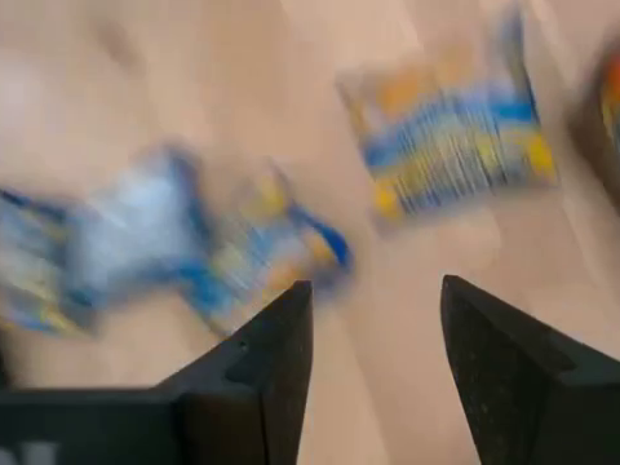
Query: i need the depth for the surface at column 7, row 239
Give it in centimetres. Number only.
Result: 43
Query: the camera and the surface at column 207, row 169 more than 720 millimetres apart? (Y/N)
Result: N
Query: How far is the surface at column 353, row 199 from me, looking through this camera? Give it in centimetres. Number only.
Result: 35
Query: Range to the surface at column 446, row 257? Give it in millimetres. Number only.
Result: 325
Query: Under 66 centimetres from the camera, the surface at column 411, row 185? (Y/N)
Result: Y
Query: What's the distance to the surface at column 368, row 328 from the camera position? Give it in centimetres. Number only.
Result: 34
